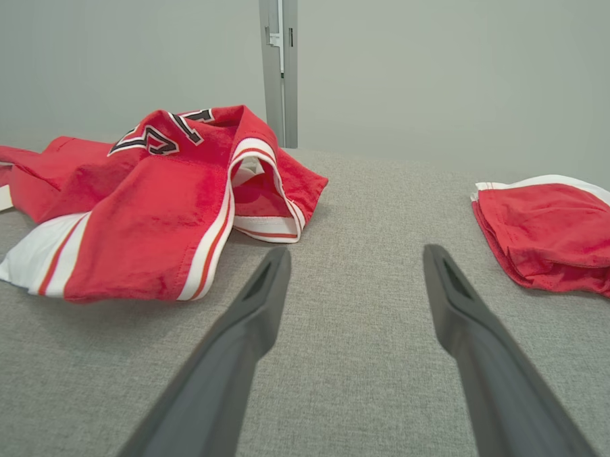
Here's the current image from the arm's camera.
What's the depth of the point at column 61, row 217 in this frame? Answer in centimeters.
26.5 centimeters

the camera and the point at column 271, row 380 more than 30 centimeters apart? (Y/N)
N

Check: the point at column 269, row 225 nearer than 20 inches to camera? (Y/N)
Y

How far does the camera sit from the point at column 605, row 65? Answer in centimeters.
61.7 centimeters

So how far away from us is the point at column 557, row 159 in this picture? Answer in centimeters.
74.2 centimeters

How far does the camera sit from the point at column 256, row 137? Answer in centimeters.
24.9 centimeters

